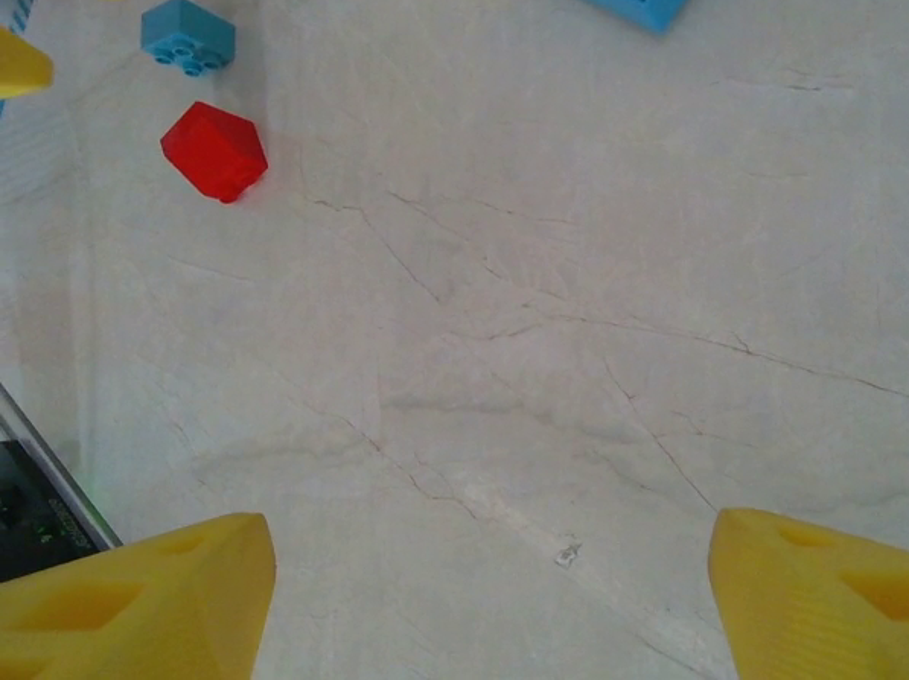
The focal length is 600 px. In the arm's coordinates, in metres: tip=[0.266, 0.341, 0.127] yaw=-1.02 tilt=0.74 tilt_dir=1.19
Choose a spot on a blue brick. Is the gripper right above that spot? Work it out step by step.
Blue brick: pixel (184, 34)
Spot straight below the gripper: (658, 458)
Offset right in the image: about -0.207 m
Offset up in the image: about 0.193 m
Image right, in the arm's axes = (cos(yaw), sin(yaw)) = (cos(-1.02), sin(-1.02)) = (0.523, -0.852)
Image up, in the arm's axes = (-sin(yaw), cos(yaw)) = (0.852, 0.523)
Move = offset right * image right + offset up * image up = -0.207 * (0.523, -0.852) + 0.193 * (0.852, 0.523) = (0.056, 0.277) m
Target = tip + move = (0.266, 0.341) + (0.056, 0.277) = (0.322, 0.618) m
Distance to move = sqrt(0.056^2 + 0.277^2) = 0.283 m
Lined up (within 0.02 m)? 0.283 >= 0.02, so no
